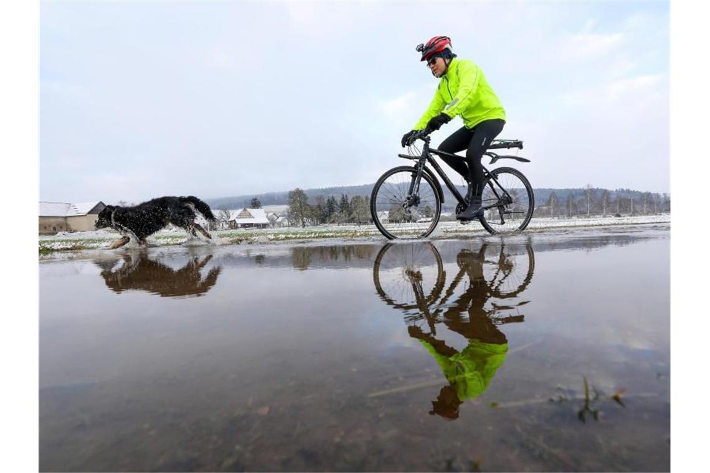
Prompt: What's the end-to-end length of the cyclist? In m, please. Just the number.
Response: 1.7

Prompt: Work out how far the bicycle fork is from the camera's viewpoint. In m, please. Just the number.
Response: 4.1

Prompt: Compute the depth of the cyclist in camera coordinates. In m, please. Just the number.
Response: 3.9

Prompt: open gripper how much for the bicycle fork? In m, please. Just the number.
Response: 0.1

